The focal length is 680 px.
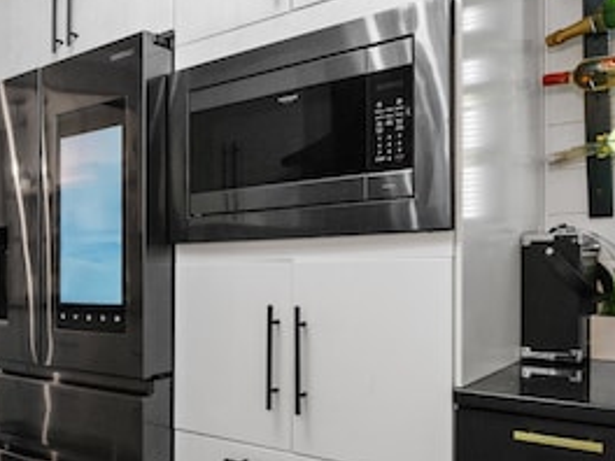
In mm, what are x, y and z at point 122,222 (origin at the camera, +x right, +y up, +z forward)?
(-568, 22, 2041)

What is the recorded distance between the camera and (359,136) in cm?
167

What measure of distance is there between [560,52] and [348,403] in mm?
1210

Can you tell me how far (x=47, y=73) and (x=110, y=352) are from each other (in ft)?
3.24

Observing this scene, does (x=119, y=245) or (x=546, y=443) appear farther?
(x=119, y=245)

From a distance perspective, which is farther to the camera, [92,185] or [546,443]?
[92,185]

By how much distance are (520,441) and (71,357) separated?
1404mm

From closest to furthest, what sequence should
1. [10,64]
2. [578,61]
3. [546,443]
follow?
[546,443] < [578,61] < [10,64]

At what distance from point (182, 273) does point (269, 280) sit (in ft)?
1.11

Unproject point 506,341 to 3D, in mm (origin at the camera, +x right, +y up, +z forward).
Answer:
(497, -285, 1773)

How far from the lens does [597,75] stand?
197 centimetres

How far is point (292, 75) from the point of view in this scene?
178 cm

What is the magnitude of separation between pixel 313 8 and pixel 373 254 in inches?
25.4

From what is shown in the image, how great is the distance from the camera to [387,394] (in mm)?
1595

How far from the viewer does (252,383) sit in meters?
1.84

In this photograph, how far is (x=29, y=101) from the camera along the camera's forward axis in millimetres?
2360

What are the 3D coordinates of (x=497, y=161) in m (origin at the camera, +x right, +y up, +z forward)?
(0.46, 0.16, 1.74)

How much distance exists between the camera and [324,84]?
1.73 meters

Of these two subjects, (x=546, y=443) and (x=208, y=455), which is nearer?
(x=546, y=443)

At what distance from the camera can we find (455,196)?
1543 millimetres

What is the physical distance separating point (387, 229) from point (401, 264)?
88mm

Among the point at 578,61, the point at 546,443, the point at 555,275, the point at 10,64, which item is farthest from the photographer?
the point at 10,64

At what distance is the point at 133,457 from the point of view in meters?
1.94
